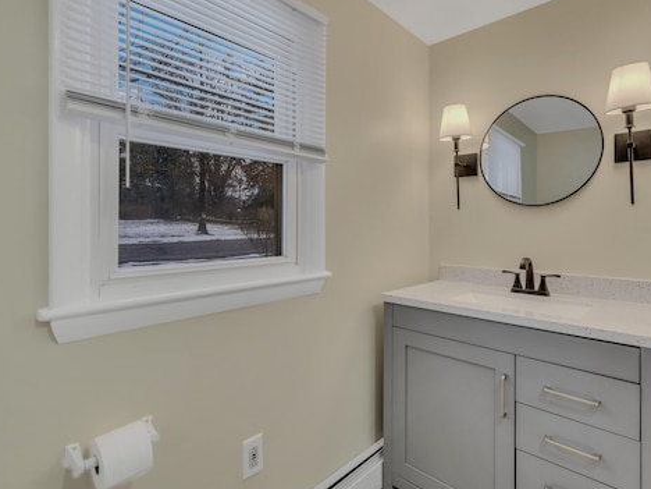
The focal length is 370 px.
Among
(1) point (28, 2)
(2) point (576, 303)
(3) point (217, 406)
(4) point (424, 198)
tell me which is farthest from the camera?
(4) point (424, 198)

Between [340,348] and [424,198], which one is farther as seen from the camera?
[424,198]

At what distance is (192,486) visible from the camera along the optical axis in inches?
46.2

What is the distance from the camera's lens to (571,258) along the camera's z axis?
1709mm

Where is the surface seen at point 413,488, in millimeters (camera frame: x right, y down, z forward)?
(387, 1054, 1647)

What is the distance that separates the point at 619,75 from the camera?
143 cm

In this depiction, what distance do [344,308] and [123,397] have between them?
0.91 m

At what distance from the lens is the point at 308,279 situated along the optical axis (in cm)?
147

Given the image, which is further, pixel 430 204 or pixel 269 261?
pixel 430 204

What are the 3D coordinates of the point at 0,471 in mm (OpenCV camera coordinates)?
(-708, 493, 856)

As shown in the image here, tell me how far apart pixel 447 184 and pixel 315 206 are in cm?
98

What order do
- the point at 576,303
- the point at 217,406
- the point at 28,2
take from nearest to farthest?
the point at 28,2
the point at 217,406
the point at 576,303

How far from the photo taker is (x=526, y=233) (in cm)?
184

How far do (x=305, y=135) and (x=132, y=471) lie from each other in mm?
1179

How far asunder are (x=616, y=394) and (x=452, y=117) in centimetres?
141

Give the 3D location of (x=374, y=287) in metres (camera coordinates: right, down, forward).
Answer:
(0.25, 0.21, 1.84)

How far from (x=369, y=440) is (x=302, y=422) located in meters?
0.50

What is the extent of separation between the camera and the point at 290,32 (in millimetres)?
1393

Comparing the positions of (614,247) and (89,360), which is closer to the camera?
(89,360)

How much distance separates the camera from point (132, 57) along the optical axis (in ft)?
3.31

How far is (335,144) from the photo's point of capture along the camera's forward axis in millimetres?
1599

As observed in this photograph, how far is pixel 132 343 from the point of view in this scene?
1039 mm

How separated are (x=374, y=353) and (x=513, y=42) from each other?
5.66ft
